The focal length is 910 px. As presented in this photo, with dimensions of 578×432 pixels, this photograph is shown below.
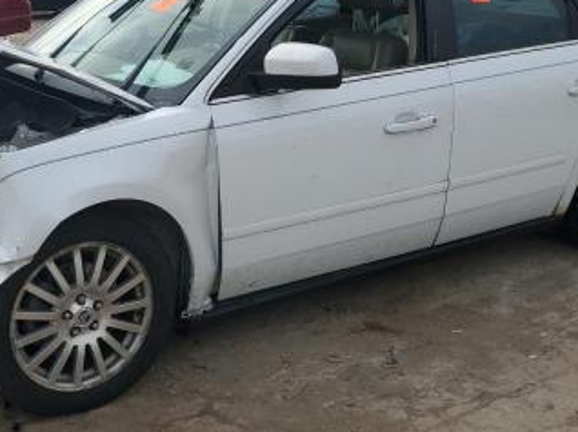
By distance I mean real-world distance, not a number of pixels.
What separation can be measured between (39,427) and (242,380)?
831mm

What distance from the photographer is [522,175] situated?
14.5 feet

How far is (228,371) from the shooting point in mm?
3747

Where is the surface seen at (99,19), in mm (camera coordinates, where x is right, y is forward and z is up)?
(-902, 4223, 938)

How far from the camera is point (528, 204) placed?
4557 mm

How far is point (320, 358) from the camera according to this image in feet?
12.7

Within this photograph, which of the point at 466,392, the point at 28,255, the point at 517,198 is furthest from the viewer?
the point at 517,198

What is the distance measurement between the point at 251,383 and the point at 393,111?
1.27m

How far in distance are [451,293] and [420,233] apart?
0.53 meters

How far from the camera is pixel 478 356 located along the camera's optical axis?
3945mm

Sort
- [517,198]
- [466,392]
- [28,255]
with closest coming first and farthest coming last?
[28,255] < [466,392] < [517,198]

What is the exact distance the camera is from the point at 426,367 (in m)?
3.84

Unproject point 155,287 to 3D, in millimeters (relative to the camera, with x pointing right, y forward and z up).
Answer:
(-505, 3412, -271)

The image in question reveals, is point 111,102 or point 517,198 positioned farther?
point 517,198

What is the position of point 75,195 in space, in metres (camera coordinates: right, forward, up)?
(-0.74, 3.09, 0.07)

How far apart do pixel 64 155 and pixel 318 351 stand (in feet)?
4.80

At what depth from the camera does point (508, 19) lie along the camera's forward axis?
437 centimetres

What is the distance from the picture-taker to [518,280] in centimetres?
474

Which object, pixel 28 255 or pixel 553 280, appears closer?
pixel 28 255

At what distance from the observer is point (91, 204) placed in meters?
3.13

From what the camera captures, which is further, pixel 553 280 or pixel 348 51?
pixel 553 280

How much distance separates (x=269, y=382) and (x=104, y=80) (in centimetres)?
140

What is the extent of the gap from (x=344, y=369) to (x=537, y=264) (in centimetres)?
163
